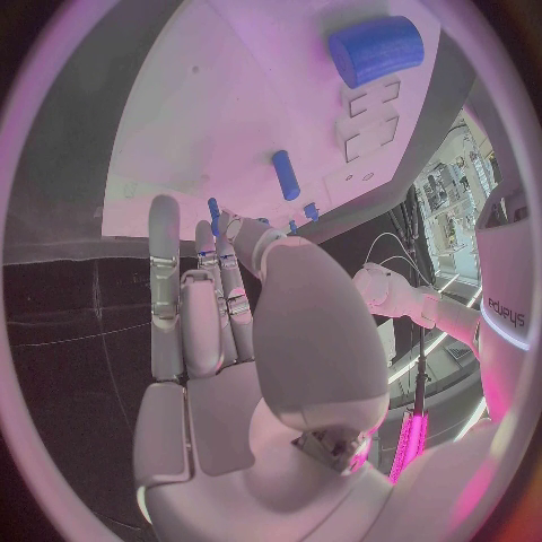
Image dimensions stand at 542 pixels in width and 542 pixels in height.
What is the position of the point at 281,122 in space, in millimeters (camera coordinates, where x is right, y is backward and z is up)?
(15, -111, 107)

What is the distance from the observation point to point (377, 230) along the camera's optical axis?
638mm

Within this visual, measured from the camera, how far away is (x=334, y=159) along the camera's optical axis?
17.5 centimetres

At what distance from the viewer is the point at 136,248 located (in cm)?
21.0

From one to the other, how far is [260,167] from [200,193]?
7.6cm

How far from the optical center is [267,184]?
0.194m

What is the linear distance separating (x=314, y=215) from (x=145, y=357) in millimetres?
837

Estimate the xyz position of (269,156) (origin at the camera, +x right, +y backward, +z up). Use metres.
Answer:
(0.004, -0.147, 0.099)

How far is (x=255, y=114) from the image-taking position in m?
0.099

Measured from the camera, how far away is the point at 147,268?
2.098 feet

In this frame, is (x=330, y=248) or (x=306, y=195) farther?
(x=330, y=248)

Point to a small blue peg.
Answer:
(213, 208)

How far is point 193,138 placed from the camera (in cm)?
9.9

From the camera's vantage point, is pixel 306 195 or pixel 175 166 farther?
pixel 306 195

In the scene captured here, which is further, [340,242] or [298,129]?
[340,242]

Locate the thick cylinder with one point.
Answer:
(376,47)

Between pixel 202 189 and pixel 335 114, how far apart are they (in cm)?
15.9

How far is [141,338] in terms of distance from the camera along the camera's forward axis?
56.6 cm

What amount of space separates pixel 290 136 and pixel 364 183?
0.222 m
